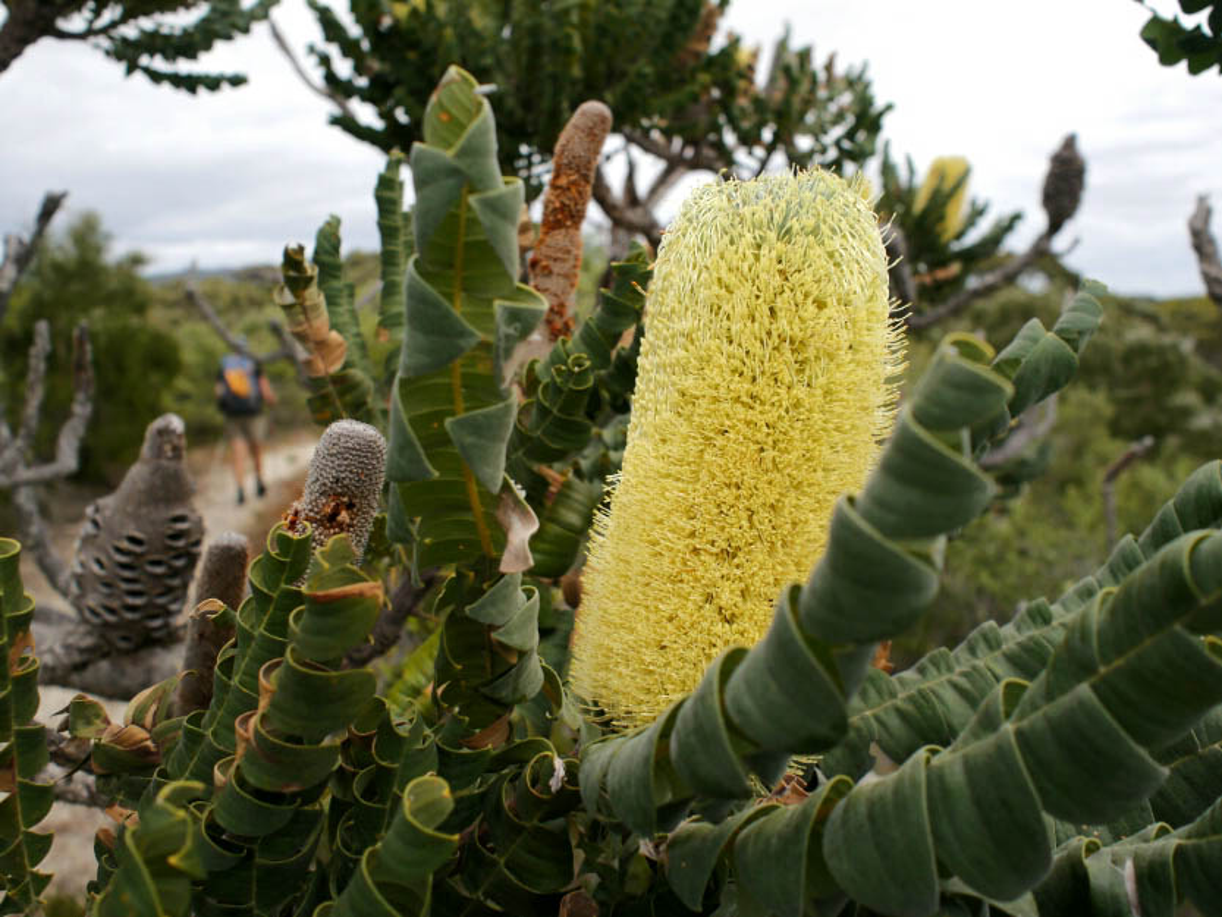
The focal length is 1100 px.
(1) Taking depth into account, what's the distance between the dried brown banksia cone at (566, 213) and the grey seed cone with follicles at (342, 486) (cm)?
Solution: I get 23.7 cm.
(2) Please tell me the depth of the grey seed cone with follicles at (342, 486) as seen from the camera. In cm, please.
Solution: About 41.9 cm.
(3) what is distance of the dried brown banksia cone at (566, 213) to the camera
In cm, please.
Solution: The dried brown banksia cone at (566, 213) sits about 59.1 cm away.
